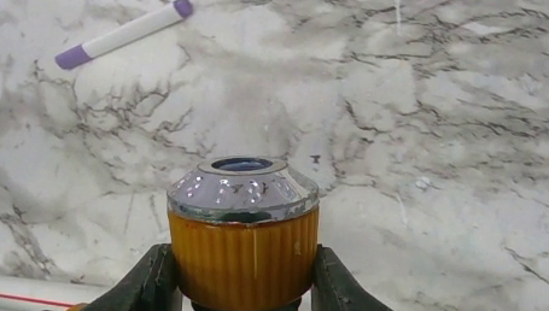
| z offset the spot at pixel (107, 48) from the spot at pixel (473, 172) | 13cm |
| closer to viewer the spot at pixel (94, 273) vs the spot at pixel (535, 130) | the spot at pixel (535, 130) |
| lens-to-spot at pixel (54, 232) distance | 39cm |
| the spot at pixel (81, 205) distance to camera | 38cm |
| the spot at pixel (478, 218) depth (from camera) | 25cm |
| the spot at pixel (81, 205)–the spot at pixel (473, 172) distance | 27cm |
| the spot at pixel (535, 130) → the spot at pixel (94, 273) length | 29cm |
